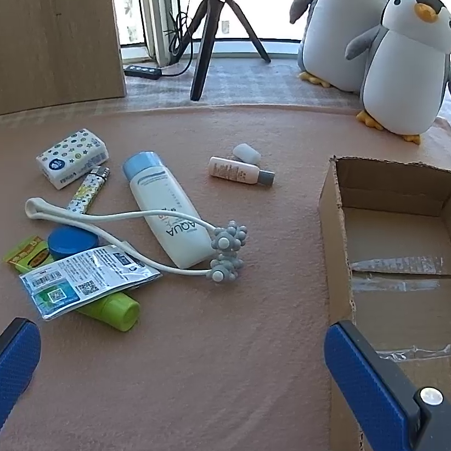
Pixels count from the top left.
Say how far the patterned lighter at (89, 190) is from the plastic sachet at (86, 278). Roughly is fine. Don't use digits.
thirteen centimetres

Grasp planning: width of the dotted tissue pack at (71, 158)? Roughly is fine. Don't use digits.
eight centimetres

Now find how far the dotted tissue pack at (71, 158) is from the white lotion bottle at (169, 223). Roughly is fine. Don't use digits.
sixteen centimetres

